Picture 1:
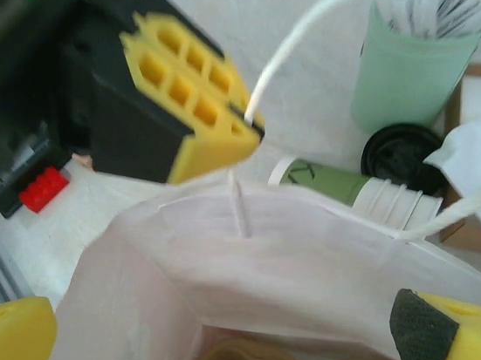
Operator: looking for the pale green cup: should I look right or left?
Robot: right
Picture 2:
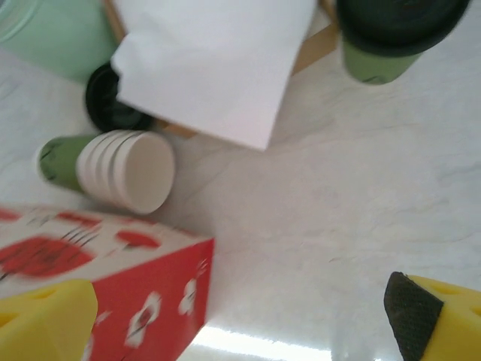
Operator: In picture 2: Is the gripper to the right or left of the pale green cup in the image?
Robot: right
